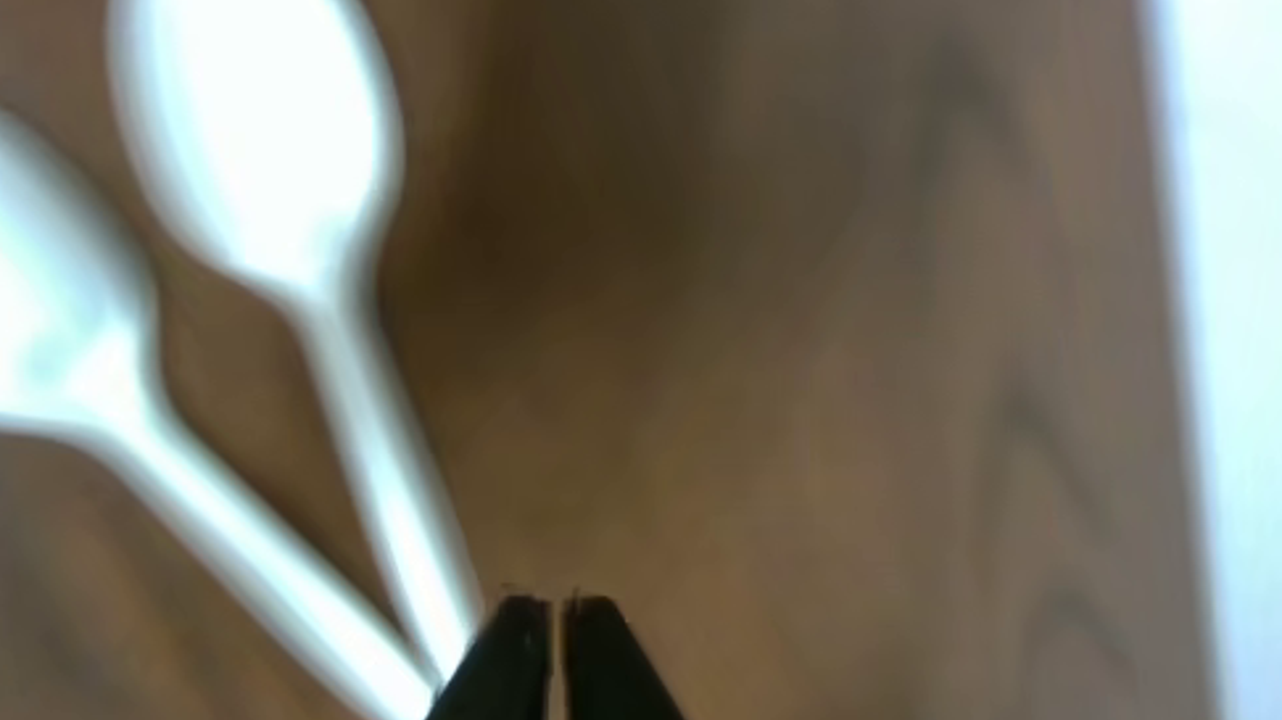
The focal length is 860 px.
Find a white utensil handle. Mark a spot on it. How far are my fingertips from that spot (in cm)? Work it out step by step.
Where the fingertips would meet: at (537, 641), depth ≈ 9.5 cm
White utensil handle: at (415, 536), depth ≈ 18.2 cm
Forward = object depth - fingertip depth = 18.2 - 9.5 = 8.7 cm
Right of the fingertips ≈ -2.7 cm
Down from the fingertips ≈ 0.8 cm
Straight-line distance = √(forward² + right² + down²) = √(8.7² + (-2.7)² + 0.8²) = 9.1 cm
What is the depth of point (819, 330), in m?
0.23
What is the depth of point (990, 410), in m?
0.28
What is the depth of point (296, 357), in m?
0.16
